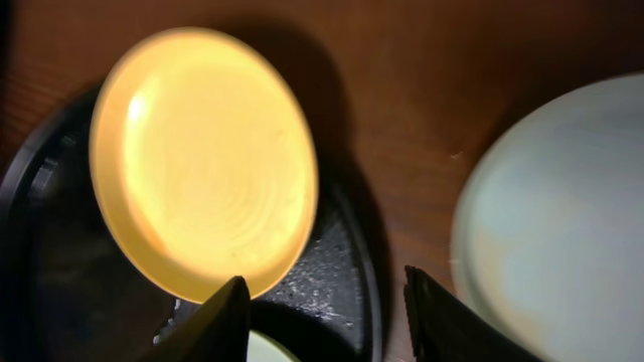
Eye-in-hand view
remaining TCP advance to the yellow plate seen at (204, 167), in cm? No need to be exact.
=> 16 cm from the fingertips.
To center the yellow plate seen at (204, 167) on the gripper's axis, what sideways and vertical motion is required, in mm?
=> You'd move 89 mm left and 24 mm down.
